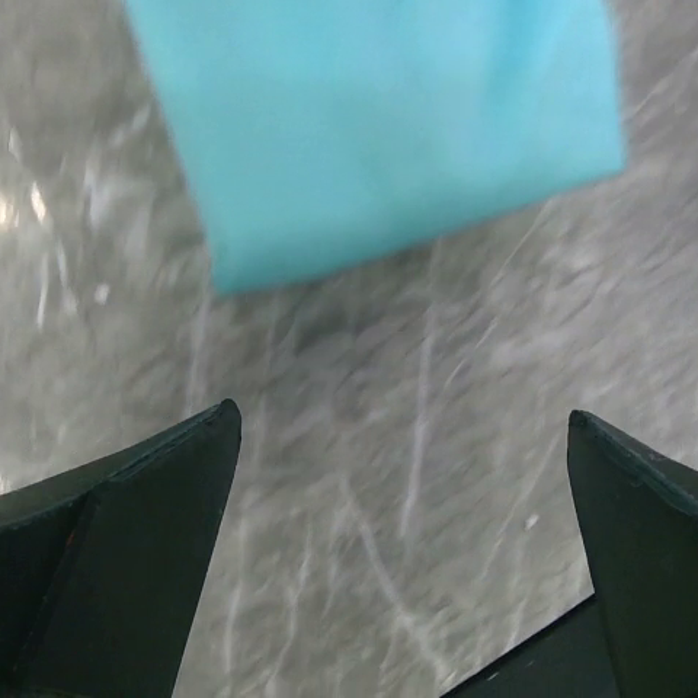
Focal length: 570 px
the teal cloth seen at x=346, y=131 forward offset from the gripper tips along the gripper's pointing direction: 12 centimeters
the teal cloth seen at x=346, y=131 left-right relation to gripper: left
